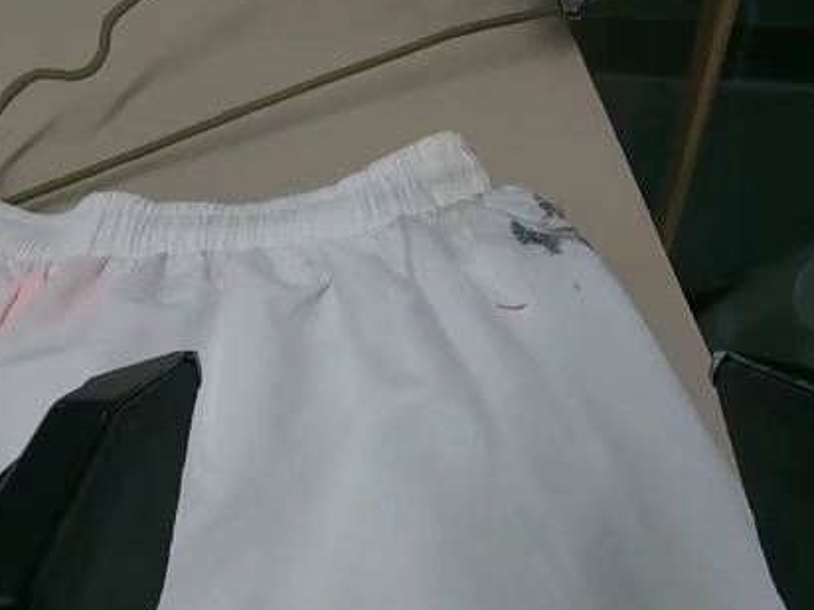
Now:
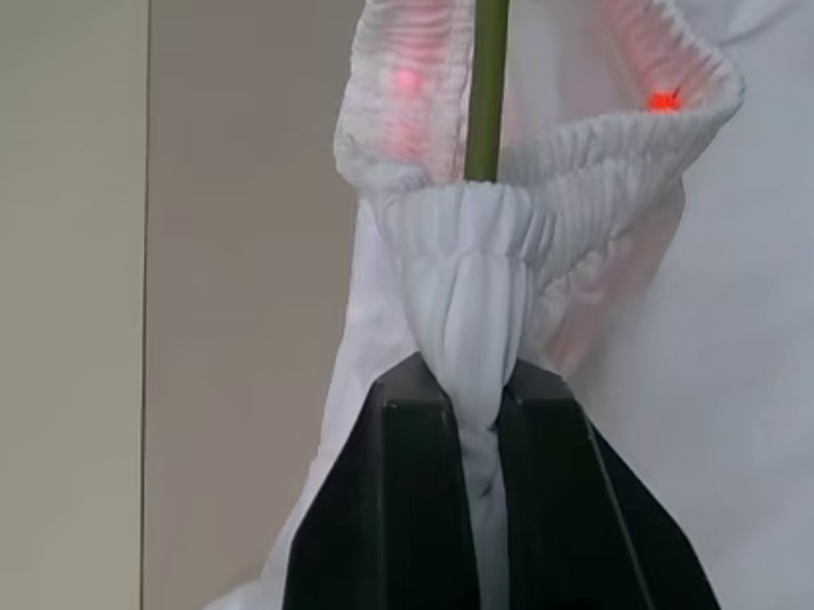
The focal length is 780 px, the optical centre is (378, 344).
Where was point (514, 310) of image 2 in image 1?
moved
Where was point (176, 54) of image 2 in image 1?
out of view
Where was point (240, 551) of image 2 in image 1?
out of view
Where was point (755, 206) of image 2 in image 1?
[285, 303]
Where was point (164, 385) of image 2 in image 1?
out of view
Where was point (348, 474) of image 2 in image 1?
on the gripper
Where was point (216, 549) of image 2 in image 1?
out of view
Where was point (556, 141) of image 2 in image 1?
moved
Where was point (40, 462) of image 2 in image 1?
out of view
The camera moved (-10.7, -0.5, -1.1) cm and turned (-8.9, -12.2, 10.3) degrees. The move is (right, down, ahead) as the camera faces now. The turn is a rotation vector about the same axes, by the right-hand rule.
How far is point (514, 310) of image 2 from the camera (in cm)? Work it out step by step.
In image 1: it moved, so can't triangulate
Estimated depth: about 8.1 cm
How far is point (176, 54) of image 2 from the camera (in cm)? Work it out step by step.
In image 1: out of view, so can't triangulate
Estimated depth: about 42.1 cm
